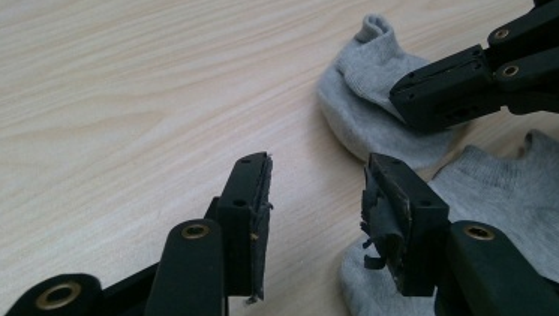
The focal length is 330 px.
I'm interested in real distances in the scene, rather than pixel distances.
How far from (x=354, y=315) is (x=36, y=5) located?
9.95 inches

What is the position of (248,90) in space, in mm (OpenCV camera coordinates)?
(-17, -37, 180)

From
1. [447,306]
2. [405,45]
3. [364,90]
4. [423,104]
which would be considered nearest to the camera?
[447,306]

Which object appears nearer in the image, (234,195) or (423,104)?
(234,195)

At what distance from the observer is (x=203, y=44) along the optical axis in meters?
0.199

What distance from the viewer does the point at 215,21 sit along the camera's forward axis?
21.2 centimetres

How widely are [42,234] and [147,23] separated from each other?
138 millimetres

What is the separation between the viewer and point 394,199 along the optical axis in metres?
0.078

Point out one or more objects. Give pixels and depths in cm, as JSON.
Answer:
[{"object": "smaller sock", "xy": [363, 107], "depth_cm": 16.3}]

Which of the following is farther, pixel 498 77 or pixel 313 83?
pixel 313 83

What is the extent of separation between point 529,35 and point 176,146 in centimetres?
15.5

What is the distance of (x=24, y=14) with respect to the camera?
20.4cm

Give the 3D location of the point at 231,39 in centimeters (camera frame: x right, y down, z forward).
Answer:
(-2.9, -7.3, 20.3)

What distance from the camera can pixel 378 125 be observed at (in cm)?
15.9

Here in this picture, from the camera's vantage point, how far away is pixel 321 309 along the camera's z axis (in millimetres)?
120

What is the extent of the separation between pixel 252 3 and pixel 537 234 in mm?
211

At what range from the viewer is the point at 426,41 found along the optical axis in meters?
0.216

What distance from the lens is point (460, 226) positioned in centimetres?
6.8
